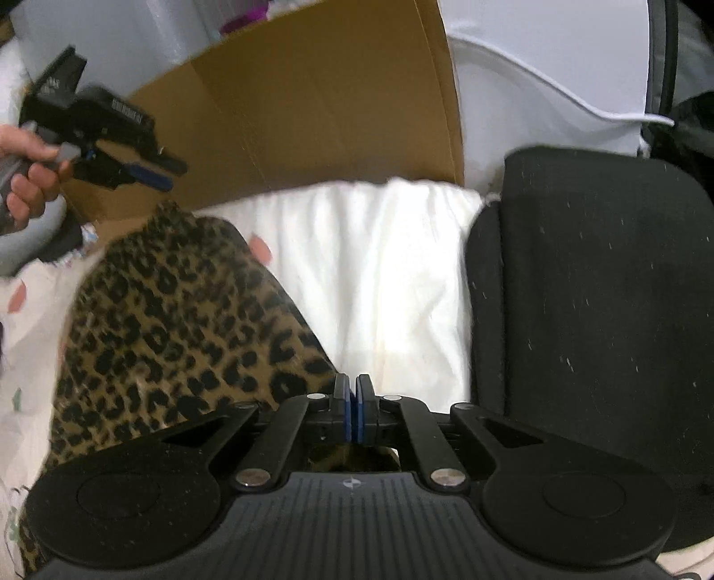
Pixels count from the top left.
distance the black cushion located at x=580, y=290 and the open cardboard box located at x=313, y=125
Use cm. 28.1
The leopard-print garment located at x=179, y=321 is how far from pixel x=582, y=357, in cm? 32.0
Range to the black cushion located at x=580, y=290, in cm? 18.9
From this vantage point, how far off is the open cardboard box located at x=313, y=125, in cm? 29.3
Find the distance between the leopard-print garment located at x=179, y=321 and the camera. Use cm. 27.1
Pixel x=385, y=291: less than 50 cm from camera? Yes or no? yes
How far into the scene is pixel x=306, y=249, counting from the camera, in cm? 31.1
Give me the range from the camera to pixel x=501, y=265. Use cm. 22.9
